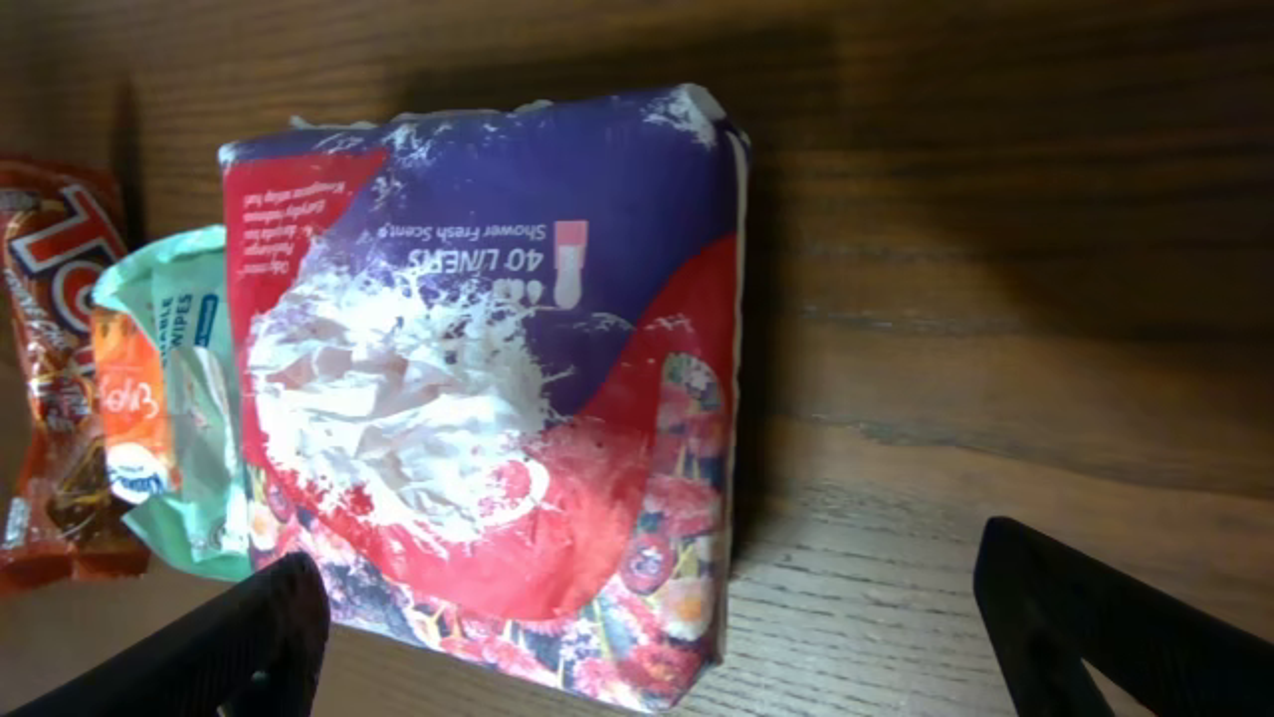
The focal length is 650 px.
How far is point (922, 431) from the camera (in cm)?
14.8
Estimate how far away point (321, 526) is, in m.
0.149
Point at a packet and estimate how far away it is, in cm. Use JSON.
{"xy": [68, 538], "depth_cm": 25.4}
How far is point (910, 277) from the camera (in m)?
0.146
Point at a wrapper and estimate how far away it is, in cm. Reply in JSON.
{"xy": [484, 257], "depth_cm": 12.4}
